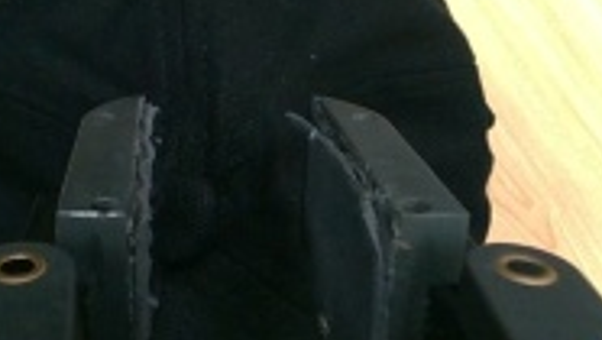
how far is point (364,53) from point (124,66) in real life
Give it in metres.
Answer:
About 0.055 m
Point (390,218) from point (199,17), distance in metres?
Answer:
About 0.092 m
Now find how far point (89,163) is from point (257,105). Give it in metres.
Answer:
About 0.067 m
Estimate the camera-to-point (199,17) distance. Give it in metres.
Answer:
About 0.155 m
